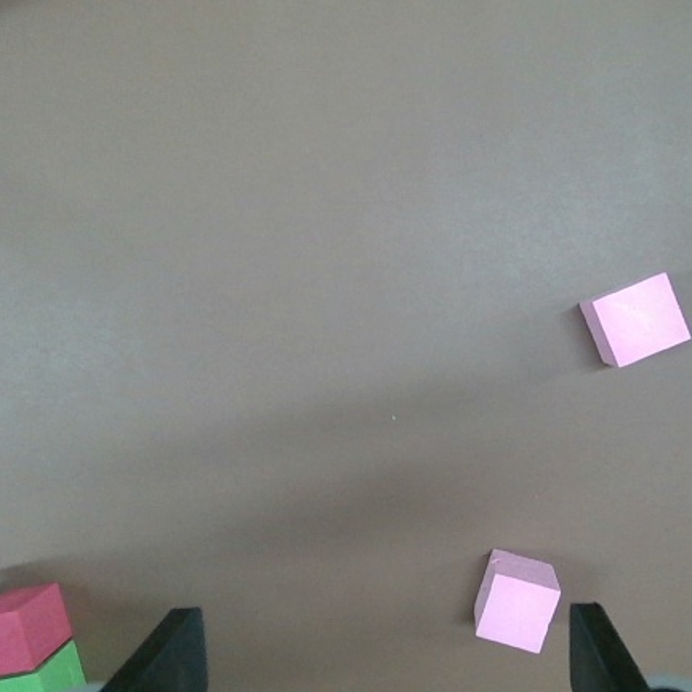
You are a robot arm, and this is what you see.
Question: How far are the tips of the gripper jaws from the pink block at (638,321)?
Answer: approximately 39.9 centimetres

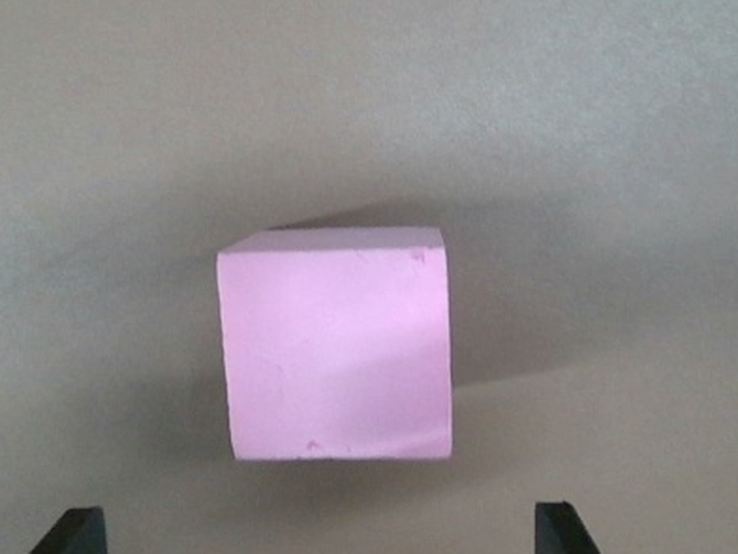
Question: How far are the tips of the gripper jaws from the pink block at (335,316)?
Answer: approximately 5.6 centimetres

